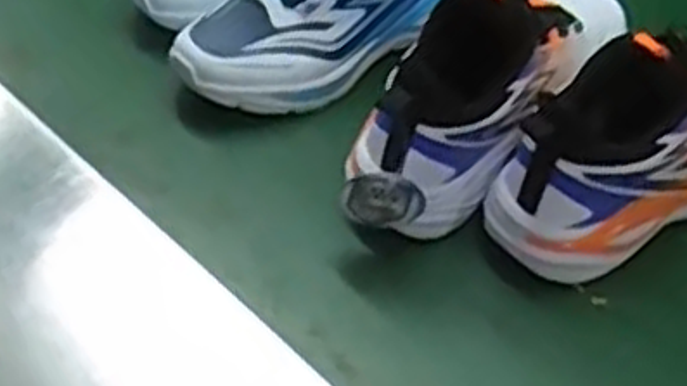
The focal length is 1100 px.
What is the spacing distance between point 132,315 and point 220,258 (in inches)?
3.95

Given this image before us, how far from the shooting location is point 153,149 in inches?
28.93

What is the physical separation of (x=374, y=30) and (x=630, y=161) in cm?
22.4

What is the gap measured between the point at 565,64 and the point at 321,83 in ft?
0.538

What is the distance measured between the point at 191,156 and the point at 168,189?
0.108 feet

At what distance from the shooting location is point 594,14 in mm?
773

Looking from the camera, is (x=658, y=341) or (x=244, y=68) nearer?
(x=658, y=341)

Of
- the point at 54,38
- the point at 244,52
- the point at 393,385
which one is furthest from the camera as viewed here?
the point at 54,38

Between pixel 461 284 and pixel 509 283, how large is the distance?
0.095 feet

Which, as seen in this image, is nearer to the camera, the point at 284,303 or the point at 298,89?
the point at 284,303

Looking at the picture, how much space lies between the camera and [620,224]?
0.647 m

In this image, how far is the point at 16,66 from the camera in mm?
797

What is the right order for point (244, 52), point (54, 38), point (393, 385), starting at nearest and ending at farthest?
point (393, 385)
point (244, 52)
point (54, 38)

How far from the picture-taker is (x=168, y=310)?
582 millimetres

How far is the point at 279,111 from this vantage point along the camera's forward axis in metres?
0.745

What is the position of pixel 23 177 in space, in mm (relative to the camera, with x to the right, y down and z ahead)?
(-198, -10, 673)

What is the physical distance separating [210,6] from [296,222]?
0.176 m

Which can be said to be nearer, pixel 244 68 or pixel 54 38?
pixel 244 68

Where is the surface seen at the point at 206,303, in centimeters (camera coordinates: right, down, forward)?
(-7.2, 5.9, 58.3)

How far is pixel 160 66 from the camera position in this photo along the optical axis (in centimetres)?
78.5

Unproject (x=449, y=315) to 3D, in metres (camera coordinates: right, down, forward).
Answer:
(0.061, 0.071, 0.646)

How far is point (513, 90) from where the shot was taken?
0.651 m

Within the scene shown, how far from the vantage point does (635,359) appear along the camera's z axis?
62.5 cm
